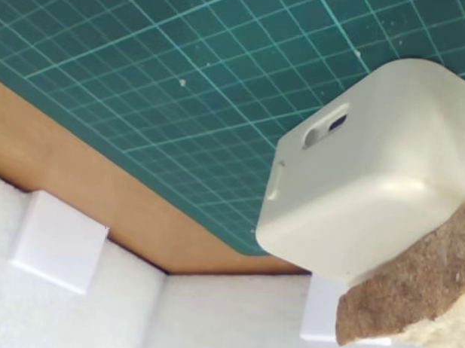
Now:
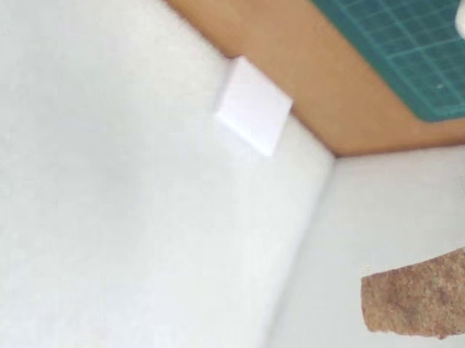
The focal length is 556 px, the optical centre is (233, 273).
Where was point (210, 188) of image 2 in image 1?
[13, 341]
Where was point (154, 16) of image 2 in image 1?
out of view
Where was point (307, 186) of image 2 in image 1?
[134, 312]
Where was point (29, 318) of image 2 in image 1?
out of view
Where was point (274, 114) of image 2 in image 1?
[86, 248]
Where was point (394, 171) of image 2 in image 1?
[222, 299]
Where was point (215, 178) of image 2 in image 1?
[18, 329]
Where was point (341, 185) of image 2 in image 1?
[171, 305]
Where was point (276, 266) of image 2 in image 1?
out of view
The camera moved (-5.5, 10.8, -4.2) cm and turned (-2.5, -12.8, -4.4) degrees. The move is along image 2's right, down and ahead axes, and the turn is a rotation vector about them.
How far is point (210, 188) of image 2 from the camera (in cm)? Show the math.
Same point in image 1: (13, 341)
Lens distortion: small
With the camera's turn undone = (13, 341) rotated by (2.5, 12.8, 4.4) degrees = (144, 302)
Disparity in y = 302 - 188 = 114 px
Pixels from centre = 302 - 273 = 29 px
Depth = (focal length · move down - pixels from centre · move ahead) / disparity = (556 · 10.8 - 29 · (-4.2)) / 114 = (6004.8 - (-121.8)) / 114 = 6126.6 / 114 = 53.7 cm
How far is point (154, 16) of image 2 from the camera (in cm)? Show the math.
Same point in image 1: out of view, so can't triangulate
Depth by eye ≈ 49.0 cm
